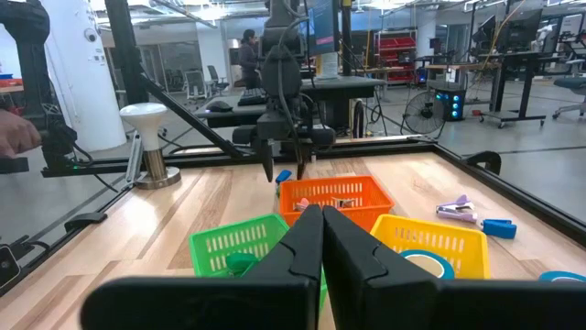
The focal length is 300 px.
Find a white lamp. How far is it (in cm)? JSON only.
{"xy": [141, 115], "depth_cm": 59.5}
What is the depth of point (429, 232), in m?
0.342
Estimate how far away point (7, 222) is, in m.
2.105
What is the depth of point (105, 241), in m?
0.455
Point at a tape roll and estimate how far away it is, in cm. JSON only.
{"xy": [426, 259], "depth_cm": 33.1}
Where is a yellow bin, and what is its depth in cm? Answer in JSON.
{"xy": [459, 243], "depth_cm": 32.8}
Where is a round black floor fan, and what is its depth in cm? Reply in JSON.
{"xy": [424, 118], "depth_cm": 340.2}
